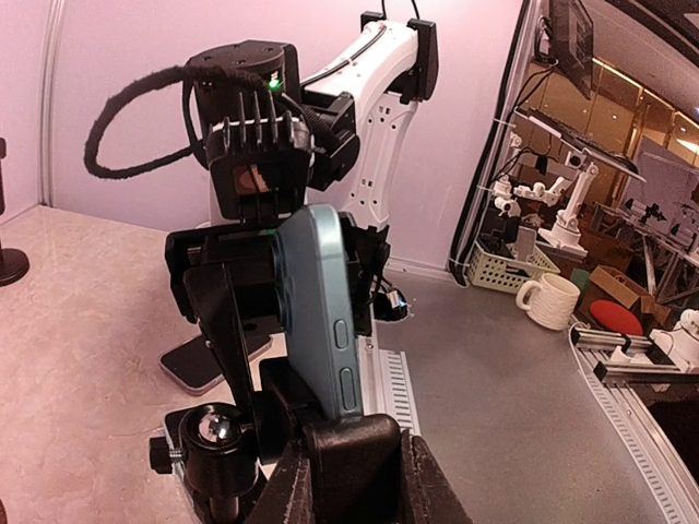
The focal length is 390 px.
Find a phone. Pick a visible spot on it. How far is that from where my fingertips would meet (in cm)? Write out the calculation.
Where the fingertips would meet: at (355, 452), depth ≈ 9.4 cm
Phone: at (309, 246), depth ≈ 8.6 cm
Forward = object depth − fingertip depth = 8.6 − 9.4 = -0.8 cm
Right of the fingertips ≈ -1.0 cm
Down from the fingertips ≈ -5.4 cm
Straight-line distance = √(forward² + right² + down²) = √((-0.8)² + (-1.0)² + (-5.4)²) = 5.5 cm
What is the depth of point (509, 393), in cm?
50.8
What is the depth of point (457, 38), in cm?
65.4
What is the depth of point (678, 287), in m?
2.674
